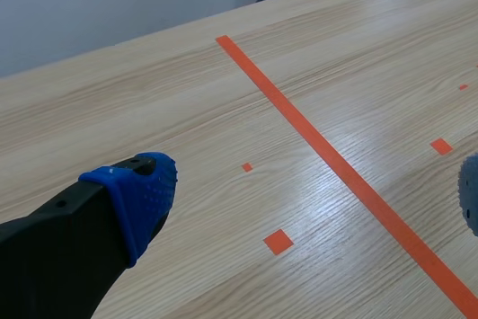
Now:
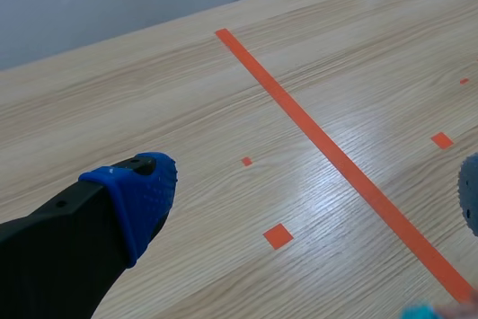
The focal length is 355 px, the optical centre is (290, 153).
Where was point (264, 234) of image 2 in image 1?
[264, 240]
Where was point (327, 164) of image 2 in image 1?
[327, 170]
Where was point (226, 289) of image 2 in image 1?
[227, 295]
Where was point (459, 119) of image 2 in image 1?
[458, 124]
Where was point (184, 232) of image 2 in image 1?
[185, 237]
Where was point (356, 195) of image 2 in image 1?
[356, 201]
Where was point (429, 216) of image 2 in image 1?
[429, 221]
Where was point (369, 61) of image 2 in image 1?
[369, 67]
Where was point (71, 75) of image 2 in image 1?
[73, 82]
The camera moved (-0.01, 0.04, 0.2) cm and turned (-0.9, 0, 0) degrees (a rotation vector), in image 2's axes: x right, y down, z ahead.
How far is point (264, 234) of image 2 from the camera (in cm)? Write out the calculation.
Same point in image 1: (264, 240)
Lens distortion: small
Corrected for the turn = (264, 240) rotated by (0.9, 0, 0) degrees = (264, 234)
Parallax in x = 264 - 264 = 0 px, too small to triangulate
Depth by eye ~ 30.7 cm
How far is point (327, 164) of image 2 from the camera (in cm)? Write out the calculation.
Same point in image 1: (327, 170)
Lens distortion: small
Corrected for the turn = (327, 170) rotated by (0.9, 0, 0) degrees = (327, 164)
Parallax in x = 327 - 327 = 0 px, too small to triangulate
Depth by eye ~ 35.1 cm
